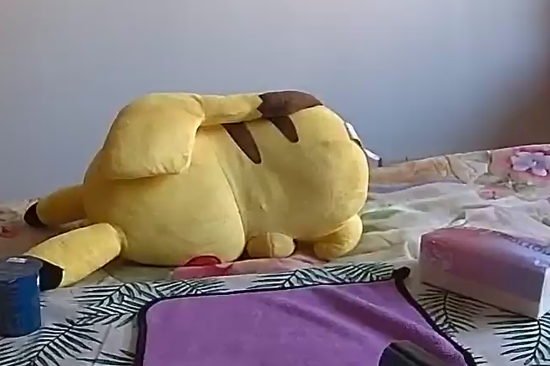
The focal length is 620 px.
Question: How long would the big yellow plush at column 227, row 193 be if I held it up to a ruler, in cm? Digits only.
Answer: 38.4

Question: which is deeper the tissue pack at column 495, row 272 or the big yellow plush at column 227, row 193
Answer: big yellow plush

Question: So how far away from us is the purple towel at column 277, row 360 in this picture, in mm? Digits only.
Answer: 520

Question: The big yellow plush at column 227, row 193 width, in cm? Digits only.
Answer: 21.4

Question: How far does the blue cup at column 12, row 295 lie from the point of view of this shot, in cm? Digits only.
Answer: 59.0

